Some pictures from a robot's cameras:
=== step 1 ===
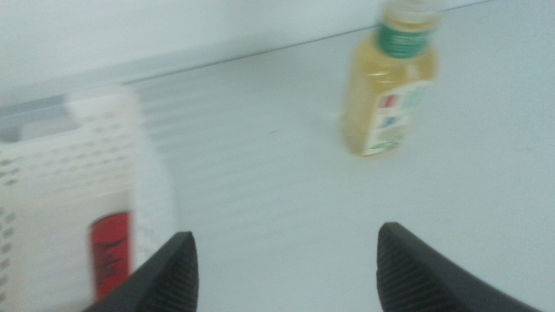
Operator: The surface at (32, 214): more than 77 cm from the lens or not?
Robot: No
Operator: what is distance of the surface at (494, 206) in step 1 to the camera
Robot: 39.5 cm
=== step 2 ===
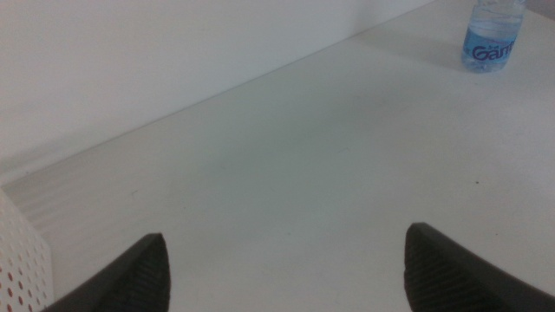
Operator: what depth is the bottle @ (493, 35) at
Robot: 52.5 cm
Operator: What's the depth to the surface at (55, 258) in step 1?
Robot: 36.9 cm
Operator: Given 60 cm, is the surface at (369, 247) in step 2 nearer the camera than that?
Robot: Yes
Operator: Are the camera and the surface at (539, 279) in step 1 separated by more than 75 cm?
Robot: No
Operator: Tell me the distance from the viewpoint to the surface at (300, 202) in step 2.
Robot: 48.4 cm
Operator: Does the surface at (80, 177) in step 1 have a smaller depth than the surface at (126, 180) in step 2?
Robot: Yes
